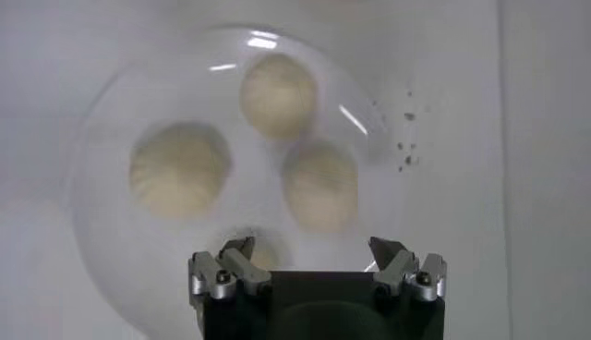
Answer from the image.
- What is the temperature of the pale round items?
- The photo can't show how hot or cold they are.
- Depth reading at the baozi @ (320, 186)?
- About 0.325 m
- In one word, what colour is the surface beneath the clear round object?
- White
- Does the surface at (455, 193) lie beyond 0.6 m of the camera? Write 1 for yes and 0 for no.
- 0
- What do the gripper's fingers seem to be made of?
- Grey and black metal
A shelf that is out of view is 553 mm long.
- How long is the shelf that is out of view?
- The shelf is 553 mm long.
- how far away is the surface at (162, 178) from the camera in this shot
- About 0.289 m
- Camera distance of the surface at (465, 285)?
- About 0.364 m
